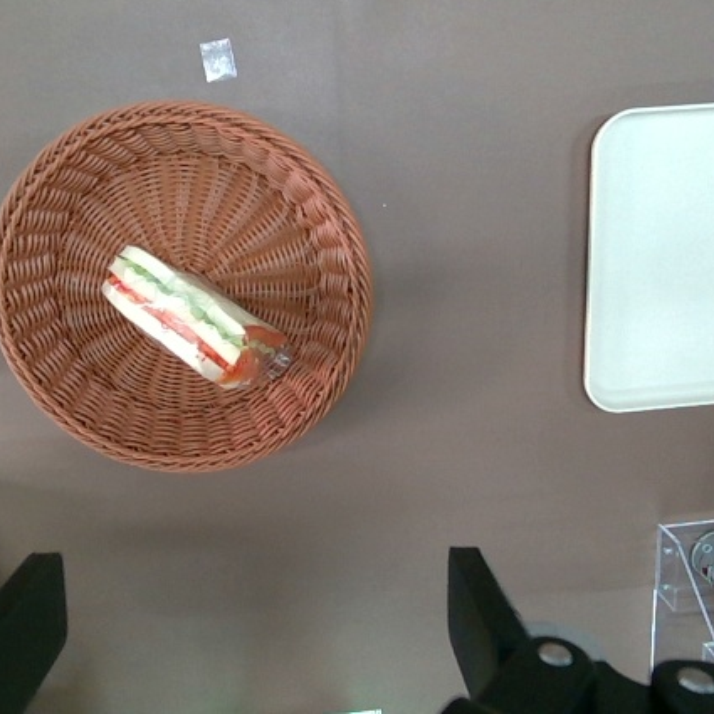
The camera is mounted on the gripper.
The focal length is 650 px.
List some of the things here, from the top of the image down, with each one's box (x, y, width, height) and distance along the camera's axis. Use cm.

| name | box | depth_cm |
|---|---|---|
| small silver sticker | [200, 39, 37, 43] | 51.4 |
| wrapped sandwich | [102, 245, 189, 143] | 46.9 |

